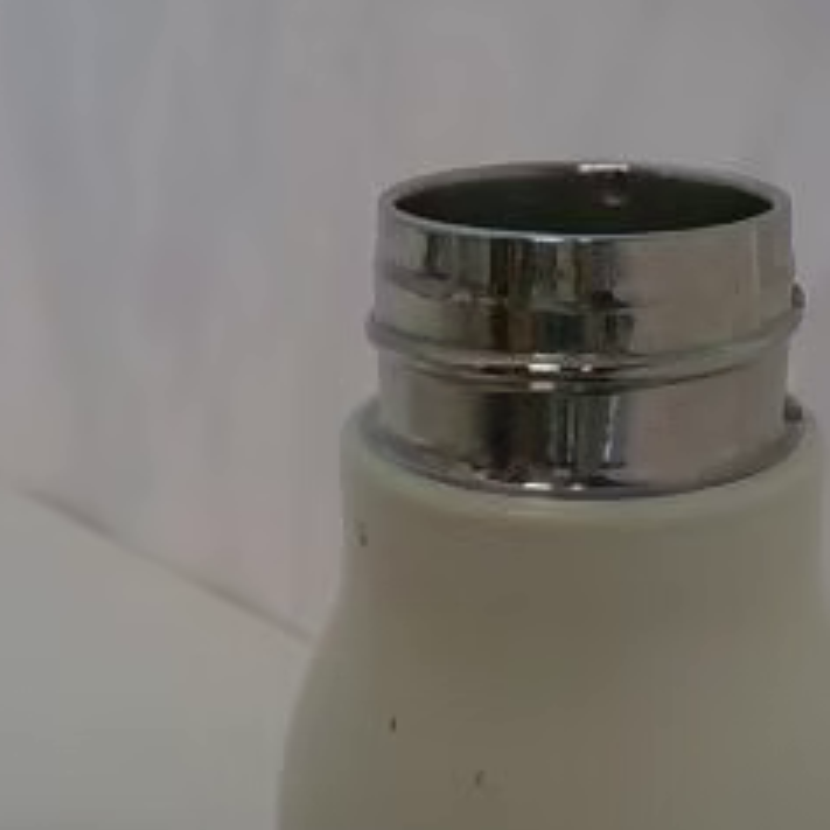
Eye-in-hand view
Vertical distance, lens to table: 267 millimeters
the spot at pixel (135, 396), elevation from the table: 69 millimeters
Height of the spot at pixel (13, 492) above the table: 0 millimeters
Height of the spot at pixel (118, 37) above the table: 194 millimeters
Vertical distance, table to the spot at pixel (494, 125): 211 millimeters
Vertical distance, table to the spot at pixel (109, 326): 92 millimeters
